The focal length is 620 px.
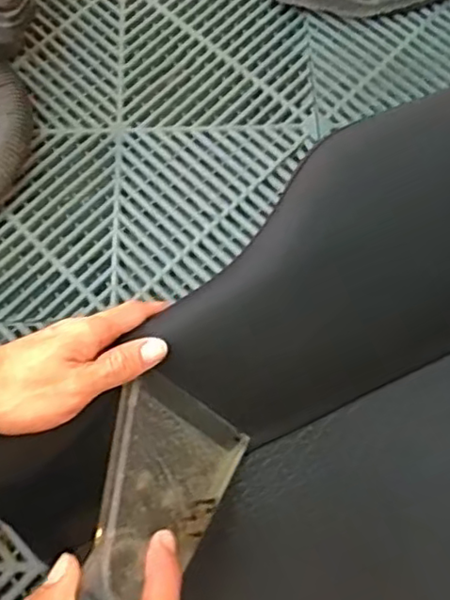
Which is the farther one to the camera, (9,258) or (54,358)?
(9,258)

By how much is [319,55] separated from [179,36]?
0.15 metres

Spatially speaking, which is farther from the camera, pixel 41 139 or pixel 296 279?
pixel 41 139

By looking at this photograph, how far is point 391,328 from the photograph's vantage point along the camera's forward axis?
0.44 metres

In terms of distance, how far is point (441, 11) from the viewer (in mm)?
677

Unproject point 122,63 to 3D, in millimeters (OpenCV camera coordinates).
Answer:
(-108, -253, 639)

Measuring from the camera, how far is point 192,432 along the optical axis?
1.316 feet

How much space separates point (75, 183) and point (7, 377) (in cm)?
28.7

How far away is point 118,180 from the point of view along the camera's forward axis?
0.60 m

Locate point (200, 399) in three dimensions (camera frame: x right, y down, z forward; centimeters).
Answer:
(-1.7, 6.4, 41.6)

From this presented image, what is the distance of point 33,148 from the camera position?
602mm

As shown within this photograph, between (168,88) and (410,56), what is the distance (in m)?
0.26

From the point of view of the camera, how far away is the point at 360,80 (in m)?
0.65

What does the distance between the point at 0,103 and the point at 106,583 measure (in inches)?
17.58

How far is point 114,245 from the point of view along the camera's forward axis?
57.8 cm

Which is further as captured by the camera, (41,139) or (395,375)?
(41,139)

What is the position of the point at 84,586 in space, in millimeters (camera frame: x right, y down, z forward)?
(-70, 139, 311)

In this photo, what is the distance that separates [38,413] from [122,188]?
11.64 inches

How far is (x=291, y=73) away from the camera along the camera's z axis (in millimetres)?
643

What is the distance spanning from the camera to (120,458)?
0.35 meters

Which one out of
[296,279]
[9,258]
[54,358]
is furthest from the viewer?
[9,258]

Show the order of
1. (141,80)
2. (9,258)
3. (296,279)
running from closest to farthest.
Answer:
(296,279), (9,258), (141,80)

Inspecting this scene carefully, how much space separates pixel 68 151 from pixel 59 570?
41.1 centimetres
